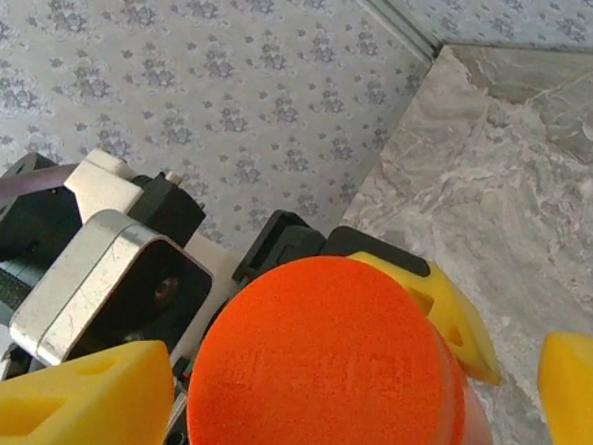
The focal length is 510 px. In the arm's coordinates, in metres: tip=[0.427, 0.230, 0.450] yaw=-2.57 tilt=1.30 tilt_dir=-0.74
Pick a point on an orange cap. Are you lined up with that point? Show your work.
Orange cap: pixel (325, 379)
Going straight down, the gripper lands at: (354, 360)
Gap right in the image ≈ -0.001 m
Gap up in the image ≈ -0.004 m
Image right, in the arm's axes = (cos(yaw), sin(yaw)) = (cos(-2.57), sin(-2.57)) = (-0.841, -0.541)
Image up, in the arm's axes = (-sin(yaw), cos(yaw)) = (0.541, -0.841)
Move = gap right × image right + gap up × image up = -0.001 × (-0.841, -0.541) + (-0.004) × (0.541, -0.841) = (-0.001, 0.004) m
Goal = tip + move = (0.427, 0.230) + (-0.001, 0.004) = (0.426, 0.234) m
Length of the move = √((-0.001)² + 0.004²) = 0.004 m
Lined up (within 0.02 m)? 0.004 < 0.02, so yes
